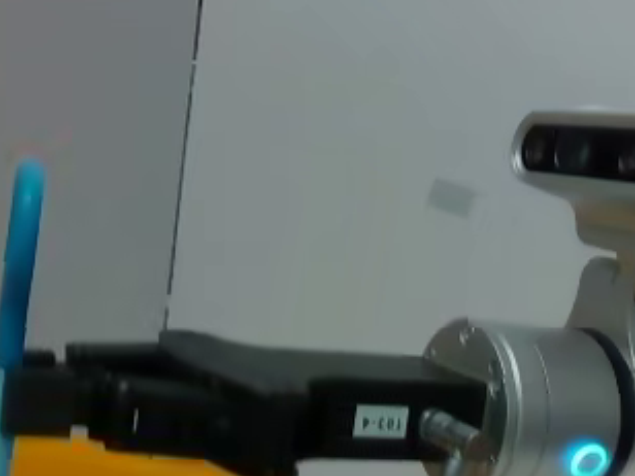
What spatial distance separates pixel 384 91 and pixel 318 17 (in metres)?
0.071

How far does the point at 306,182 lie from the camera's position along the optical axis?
888 millimetres

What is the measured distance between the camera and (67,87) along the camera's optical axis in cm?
75.3

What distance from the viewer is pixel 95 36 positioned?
2.556ft

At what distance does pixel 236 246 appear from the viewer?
0.904 meters

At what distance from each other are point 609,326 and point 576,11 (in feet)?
1.490

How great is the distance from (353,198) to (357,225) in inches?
0.74

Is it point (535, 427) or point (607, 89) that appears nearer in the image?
point (535, 427)

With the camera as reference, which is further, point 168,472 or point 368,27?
point 368,27

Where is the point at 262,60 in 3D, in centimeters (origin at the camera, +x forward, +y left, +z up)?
(89.6, 3.9, 12.6)

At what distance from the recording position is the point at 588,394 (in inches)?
15.72

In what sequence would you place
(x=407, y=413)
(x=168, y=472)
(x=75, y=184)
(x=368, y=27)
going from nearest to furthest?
(x=407, y=413) → (x=168, y=472) → (x=75, y=184) → (x=368, y=27)

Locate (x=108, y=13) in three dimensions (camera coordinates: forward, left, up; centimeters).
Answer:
(79.1, 13.1, 14.1)

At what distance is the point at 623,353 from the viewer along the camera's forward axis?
41.1cm

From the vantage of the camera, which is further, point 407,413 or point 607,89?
point 607,89

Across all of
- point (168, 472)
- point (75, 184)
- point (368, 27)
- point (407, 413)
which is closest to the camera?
point (407, 413)

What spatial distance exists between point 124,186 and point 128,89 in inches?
2.52

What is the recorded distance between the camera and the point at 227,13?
0.904 m

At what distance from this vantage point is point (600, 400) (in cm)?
40.0

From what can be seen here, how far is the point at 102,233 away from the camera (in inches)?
31.96

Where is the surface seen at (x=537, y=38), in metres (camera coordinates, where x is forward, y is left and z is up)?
(0.840, -0.143, 0.130)

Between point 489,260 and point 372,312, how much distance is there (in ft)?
0.291

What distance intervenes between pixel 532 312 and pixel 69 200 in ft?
1.027
